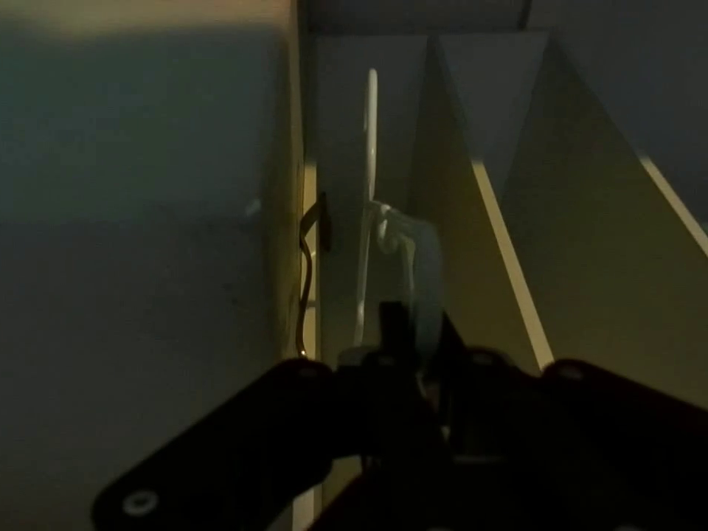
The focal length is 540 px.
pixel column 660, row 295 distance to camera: 582 mm
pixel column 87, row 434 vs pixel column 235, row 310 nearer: Pixel column 235, row 310
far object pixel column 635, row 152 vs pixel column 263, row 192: Pixel column 635, row 152
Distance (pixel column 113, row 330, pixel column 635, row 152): 592 mm
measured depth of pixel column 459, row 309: 660 mm
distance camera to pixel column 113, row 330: 236 mm
